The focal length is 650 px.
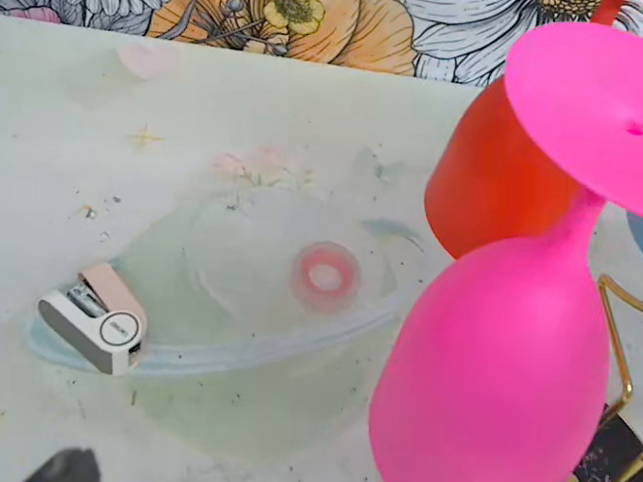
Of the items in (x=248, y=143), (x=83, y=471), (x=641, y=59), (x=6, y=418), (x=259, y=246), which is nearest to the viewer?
(x=83, y=471)

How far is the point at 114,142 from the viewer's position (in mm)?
537

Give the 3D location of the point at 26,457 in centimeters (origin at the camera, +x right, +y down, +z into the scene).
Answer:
(-15.1, 10.2, 40.2)

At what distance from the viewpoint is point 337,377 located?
17.81 inches

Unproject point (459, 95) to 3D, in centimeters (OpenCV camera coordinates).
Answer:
(14.3, -14.2, 64.8)

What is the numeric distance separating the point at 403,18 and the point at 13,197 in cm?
36.3

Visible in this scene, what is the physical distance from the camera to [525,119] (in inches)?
6.04

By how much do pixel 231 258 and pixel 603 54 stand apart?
35.2 centimetres

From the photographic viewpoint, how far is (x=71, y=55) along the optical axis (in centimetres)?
58.5

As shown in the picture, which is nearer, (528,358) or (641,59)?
(641,59)

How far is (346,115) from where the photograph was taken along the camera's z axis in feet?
1.969

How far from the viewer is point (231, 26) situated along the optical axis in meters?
0.635

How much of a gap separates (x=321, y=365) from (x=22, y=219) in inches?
8.77

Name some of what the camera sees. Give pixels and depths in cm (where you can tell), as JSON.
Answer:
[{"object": "pink bowl", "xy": [487, 395], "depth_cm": 21.6}, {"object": "pink tape roll", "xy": [321, 275], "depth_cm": 49.4}, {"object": "small stapler", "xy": [98, 327], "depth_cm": 41.9}, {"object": "clear bowl", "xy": [238, 353]}]

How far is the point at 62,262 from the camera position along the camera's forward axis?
47.0cm

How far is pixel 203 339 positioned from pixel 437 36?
1.201 ft

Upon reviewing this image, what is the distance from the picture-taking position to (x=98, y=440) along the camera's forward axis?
0.412 meters

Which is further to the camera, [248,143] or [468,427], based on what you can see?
[248,143]
